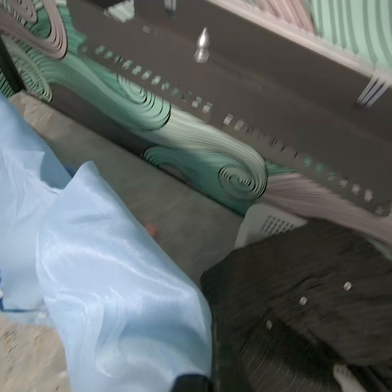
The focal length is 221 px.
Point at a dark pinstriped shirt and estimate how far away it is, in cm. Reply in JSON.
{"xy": [325, 305], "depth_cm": 44.5}
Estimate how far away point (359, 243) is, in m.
0.446
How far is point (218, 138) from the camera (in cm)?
47.8
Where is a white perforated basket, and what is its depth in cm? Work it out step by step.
Location: (272, 220)
Opposite edges: (259, 202), (271, 235)
Apparent span = √((271 − 259)² + (235 − 202)²) = 35 px
True span ≈ 7.7 cm
Distance = focal length × true span / apparent span = 221 × 7.7 / 35 = 48.6 cm
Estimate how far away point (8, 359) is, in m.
0.360
